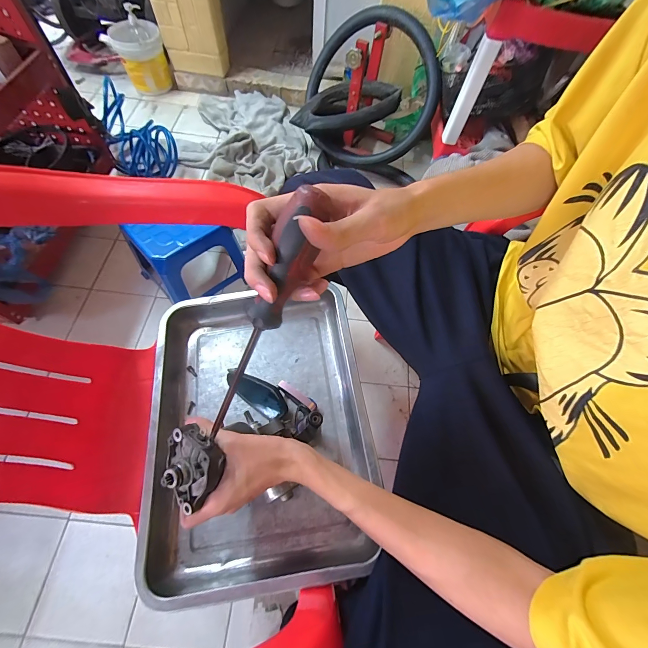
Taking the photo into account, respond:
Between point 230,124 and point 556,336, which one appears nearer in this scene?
point 556,336

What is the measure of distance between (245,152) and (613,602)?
4.843ft

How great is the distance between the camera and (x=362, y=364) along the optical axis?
3.122ft

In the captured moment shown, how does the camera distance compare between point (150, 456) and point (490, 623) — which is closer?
point (490, 623)

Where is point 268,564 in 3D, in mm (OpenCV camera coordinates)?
(-66, 284, 368)

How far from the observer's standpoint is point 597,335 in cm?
25.6

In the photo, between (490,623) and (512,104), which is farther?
(512,104)

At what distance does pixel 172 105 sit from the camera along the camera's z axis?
1.503m

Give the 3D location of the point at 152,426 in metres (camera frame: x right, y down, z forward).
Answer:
(-0.230, 0.137, 0.417)

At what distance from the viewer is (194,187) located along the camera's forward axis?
1.342ft

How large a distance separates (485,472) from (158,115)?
182.0cm

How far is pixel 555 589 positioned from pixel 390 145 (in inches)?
62.75

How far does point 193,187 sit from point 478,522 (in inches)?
19.95

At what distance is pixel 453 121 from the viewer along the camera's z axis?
1005 mm

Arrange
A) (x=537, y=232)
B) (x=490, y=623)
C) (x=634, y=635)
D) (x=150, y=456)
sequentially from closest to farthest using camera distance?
(x=634, y=635)
(x=490, y=623)
(x=537, y=232)
(x=150, y=456)

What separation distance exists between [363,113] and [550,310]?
1.152 meters

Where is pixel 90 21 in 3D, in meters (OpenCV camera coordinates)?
(-1.177, -1.523, 1.570)

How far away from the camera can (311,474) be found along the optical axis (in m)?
0.309

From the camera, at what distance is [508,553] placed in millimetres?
276

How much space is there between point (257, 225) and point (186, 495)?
0.274 meters

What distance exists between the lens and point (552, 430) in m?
0.301

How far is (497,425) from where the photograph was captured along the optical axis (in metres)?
0.369

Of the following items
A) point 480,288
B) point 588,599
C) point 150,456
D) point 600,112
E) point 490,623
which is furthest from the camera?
point 480,288
